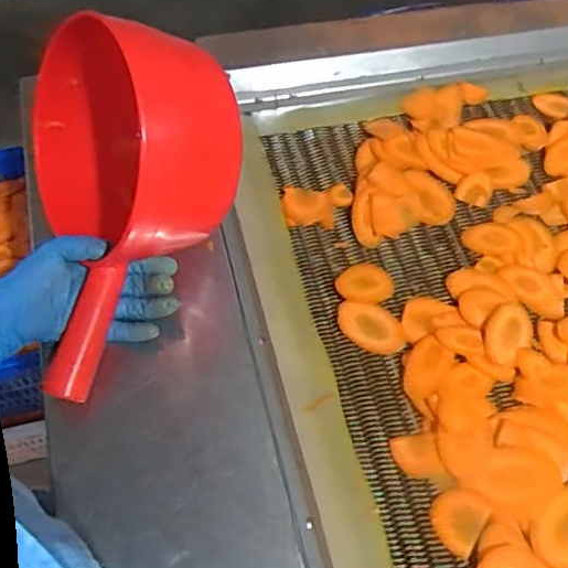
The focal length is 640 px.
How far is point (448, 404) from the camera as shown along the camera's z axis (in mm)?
595

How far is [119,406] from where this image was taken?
54.4 centimetres

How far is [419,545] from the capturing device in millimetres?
545

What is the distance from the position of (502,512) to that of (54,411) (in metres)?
0.390

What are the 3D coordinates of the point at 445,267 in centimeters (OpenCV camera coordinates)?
(17.1, -1.8, 67.8)

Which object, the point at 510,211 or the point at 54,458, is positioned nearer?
the point at 54,458

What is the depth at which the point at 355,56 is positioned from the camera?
762 mm

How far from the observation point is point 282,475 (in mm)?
518

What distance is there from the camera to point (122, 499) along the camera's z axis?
1.659ft

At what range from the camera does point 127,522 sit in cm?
49.7

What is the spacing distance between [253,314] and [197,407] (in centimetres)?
10.1

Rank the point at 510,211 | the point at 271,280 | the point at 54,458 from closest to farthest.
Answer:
1. the point at 54,458
2. the point at 271,280
3. the point at 510,211

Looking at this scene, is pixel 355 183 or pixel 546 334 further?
pixel 355 183

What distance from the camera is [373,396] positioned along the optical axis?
60.8 centimetres

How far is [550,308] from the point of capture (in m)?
0.652

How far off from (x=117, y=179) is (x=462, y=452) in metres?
0.434

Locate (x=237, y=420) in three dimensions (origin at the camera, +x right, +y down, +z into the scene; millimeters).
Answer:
(-39, 116, 541)

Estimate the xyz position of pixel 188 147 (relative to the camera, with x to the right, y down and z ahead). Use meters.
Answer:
(-0.075, -0.107, 0.498)

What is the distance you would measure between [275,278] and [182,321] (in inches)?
4.31

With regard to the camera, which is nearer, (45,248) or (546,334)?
(45,248)

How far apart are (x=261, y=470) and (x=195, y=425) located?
6.8 cm

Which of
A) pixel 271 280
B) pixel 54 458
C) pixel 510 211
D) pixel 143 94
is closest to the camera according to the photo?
pixel 143 94

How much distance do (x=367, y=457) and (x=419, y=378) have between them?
0.297 feet
